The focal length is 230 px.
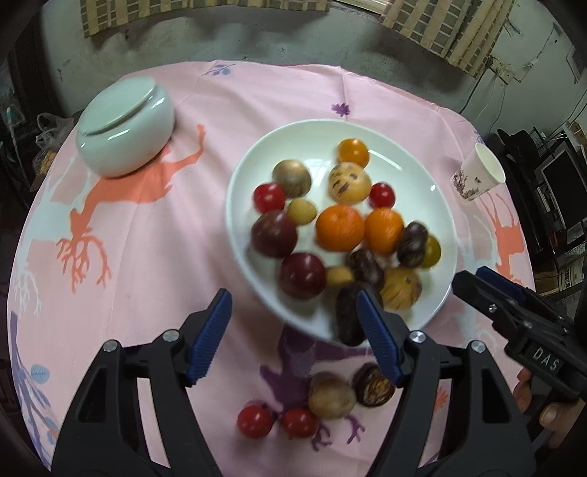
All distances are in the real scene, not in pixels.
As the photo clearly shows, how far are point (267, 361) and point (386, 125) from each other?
1.178 feet

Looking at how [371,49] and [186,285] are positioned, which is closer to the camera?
[186,285]

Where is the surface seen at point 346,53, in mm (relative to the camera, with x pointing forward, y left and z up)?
(637, -203, 687)

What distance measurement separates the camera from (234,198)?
0.20 metres

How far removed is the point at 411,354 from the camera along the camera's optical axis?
0.07 meters

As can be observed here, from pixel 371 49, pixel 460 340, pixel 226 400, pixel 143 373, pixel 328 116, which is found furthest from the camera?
pixel 371 49

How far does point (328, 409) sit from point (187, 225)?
0.20 meters

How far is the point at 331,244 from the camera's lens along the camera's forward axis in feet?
0.64

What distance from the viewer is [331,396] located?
139mm

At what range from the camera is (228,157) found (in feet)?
0.78

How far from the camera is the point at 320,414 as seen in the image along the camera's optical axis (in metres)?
0.14

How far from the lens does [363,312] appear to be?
107mm

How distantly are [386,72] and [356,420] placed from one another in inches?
41.26

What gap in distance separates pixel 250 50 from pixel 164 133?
701mm

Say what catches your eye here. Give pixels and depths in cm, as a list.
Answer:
- round white plate (330, 139): 26.0 cm
- loose red cherry tomatoes (255, 422): 12.8 cm

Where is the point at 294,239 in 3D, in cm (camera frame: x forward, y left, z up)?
(18.4, -0.1, -0.5)

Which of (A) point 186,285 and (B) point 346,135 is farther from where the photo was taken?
(B) point 346,135

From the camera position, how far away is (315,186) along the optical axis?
242 mm
